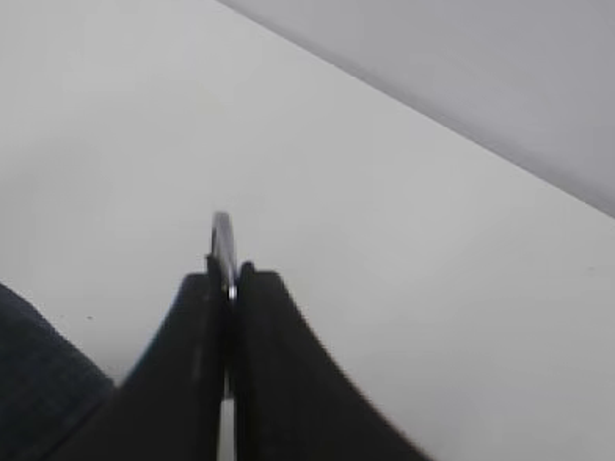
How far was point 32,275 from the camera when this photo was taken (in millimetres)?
344

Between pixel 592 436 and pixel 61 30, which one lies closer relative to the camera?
pixel 592 436

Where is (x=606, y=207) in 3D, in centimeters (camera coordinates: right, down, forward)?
(15.2, -1.3, 41.3)

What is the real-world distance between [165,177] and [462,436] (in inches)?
7.17

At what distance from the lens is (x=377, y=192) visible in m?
0.395

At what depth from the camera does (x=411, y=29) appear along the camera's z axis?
40.7cm

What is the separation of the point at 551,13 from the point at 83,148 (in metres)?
0.237

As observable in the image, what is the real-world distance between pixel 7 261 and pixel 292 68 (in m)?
0.195

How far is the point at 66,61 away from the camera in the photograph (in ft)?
1.410

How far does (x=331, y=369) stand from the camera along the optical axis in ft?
0.298

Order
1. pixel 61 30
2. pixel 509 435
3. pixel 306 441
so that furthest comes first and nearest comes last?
pixel 61 30
pixel 509 435
pixel 306 441

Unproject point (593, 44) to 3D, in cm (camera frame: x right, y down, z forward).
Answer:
(12.8, -8.4, 35.4)

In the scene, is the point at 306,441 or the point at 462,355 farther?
the point at 462,355

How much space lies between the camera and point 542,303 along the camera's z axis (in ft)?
1.199

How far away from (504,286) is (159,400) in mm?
305

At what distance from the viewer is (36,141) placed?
15.42 inches

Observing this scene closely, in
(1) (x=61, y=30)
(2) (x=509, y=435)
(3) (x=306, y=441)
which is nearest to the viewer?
(3) (x=306, y=441)

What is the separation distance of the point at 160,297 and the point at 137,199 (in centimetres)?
5.7

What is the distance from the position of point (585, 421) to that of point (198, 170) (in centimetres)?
20.7

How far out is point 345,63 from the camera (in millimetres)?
453

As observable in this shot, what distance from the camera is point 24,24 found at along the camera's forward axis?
1.461 ft

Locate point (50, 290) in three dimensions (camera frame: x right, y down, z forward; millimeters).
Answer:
(-115, 27, 341)

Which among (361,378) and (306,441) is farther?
(361,378)
